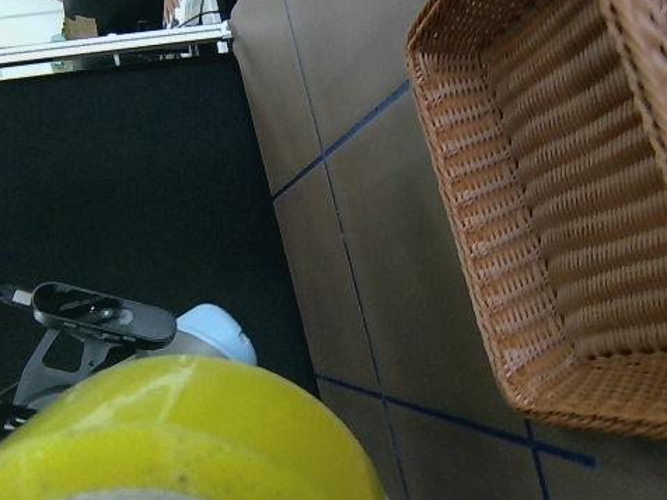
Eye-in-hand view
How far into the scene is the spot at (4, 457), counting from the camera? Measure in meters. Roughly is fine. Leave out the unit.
0.10
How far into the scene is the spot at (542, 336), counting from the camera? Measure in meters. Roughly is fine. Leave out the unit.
0.54
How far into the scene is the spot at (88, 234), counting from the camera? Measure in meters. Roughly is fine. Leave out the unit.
1.31
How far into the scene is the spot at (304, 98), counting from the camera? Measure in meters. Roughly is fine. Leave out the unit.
1.06
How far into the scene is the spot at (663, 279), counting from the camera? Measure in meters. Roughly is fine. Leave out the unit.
0.43
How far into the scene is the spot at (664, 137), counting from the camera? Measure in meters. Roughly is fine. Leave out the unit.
0.34
